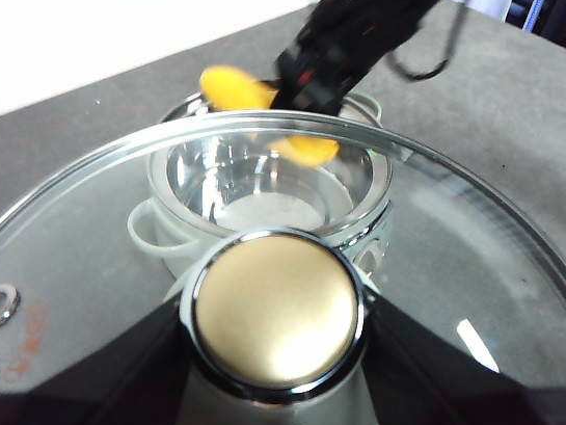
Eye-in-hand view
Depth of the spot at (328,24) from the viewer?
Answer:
35.5 cm
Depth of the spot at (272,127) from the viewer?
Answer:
23.1 cm
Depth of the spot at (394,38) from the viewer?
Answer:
35.3 cm
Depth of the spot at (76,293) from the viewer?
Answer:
42.8 cm
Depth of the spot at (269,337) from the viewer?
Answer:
9.9 cm
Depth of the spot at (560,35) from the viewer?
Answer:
140.0 cm
